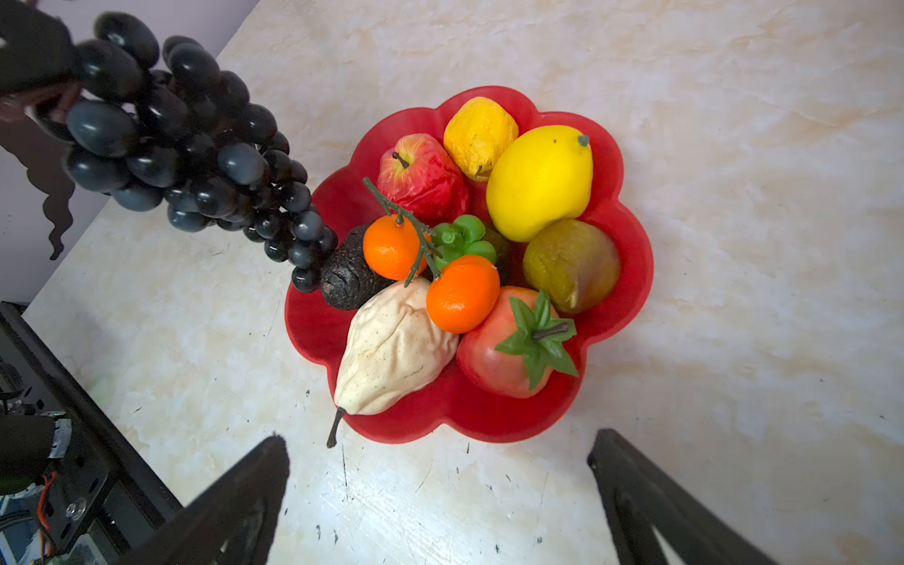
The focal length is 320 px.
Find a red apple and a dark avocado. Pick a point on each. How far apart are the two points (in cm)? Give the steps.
Red apple: pixel (419, 181), depth ≈ 22.8 cm
Dark avocado: pixel (350, 281), depth ≈ 21.5 cm
Offset in the image plane ≈ 8.1 cm
Depth offset = 22.8 - 21.5 = 1.3 cm
Total distance = sqrt(offset in the image plane^2 + depth offset^2) = sqrt(8.1^2 + 1.3^2) = 8.2 cm
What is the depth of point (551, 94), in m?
0.30
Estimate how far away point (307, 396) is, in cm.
26.7
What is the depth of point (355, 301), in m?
0.22
